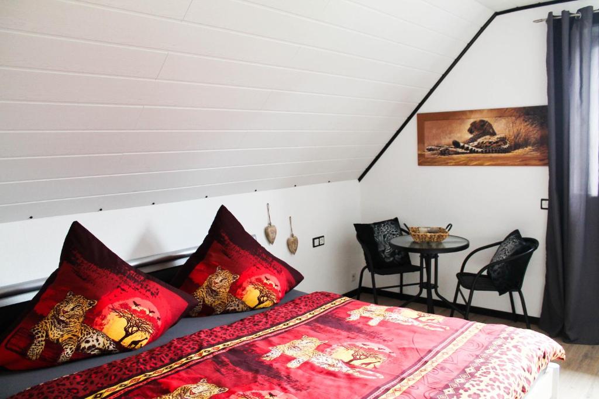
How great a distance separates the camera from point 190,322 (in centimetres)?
278

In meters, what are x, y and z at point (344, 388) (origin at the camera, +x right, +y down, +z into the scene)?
(0.17, 0.71, 1.91)

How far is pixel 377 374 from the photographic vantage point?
202 centimetres

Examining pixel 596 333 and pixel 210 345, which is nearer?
pixel 210 345

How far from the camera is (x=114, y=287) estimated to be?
2.49m

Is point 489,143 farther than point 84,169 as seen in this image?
Yes

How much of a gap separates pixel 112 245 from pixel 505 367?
2.17 m

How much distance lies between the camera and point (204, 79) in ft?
8.07

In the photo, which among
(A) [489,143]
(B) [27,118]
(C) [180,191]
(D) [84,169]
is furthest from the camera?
(A) [489,143]

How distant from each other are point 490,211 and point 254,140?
2.07m

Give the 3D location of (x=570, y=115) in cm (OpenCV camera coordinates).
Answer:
(186, -58, 352)

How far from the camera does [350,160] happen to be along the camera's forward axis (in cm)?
444

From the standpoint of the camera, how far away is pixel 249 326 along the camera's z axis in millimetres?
2607

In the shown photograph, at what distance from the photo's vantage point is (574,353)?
11.4ft

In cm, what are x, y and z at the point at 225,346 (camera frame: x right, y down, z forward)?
(-34, 68, 237)

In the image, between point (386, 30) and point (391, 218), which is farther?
point (391, 218)

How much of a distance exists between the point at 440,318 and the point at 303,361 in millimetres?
847

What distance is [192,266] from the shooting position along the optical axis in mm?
3014

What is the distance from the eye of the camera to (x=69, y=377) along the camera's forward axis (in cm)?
207

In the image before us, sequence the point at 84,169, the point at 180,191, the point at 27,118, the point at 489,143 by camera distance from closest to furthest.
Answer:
1. the point at 27,118
2. the point at 84,169
3. the point at 180,191
4. the point at 489,143

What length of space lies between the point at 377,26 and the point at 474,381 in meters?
1.98

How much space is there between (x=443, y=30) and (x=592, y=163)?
1370 mm

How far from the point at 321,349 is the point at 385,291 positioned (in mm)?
2589
